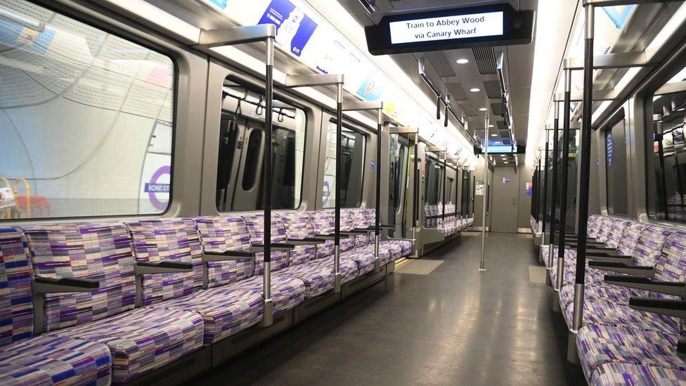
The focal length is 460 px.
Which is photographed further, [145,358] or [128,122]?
[128,122]

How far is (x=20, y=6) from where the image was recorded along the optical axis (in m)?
2.47

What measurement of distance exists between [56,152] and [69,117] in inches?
9.3

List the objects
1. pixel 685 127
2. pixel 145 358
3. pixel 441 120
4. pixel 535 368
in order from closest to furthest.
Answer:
1. pixel 145 358
2. pixel 535 368
3. pixel 685 127
4. pixel 441 120

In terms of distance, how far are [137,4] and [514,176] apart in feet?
59.7

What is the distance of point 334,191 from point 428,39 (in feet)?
10.7

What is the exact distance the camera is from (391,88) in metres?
7.63

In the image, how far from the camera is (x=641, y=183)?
4906mm

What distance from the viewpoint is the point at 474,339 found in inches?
150

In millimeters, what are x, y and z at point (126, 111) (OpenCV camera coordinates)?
(-1497, -563, 3176)

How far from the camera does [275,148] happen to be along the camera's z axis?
540cm

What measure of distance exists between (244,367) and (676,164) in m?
4.11

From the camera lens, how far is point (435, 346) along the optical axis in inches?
142

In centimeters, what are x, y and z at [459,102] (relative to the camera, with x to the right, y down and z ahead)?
(230, -179, 909)

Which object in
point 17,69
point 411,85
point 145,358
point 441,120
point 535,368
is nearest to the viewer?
point 145,358

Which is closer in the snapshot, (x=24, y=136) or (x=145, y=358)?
(x=145, y=358)

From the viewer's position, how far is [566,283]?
3.77m

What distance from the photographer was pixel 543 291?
6.02 m

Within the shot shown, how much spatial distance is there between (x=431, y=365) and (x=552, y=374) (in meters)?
0.81

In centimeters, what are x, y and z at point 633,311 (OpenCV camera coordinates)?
(187, 76, 296)

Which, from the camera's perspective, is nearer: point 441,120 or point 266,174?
point 266,174

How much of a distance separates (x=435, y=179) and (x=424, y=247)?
6.67ft

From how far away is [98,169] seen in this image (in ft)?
9.76
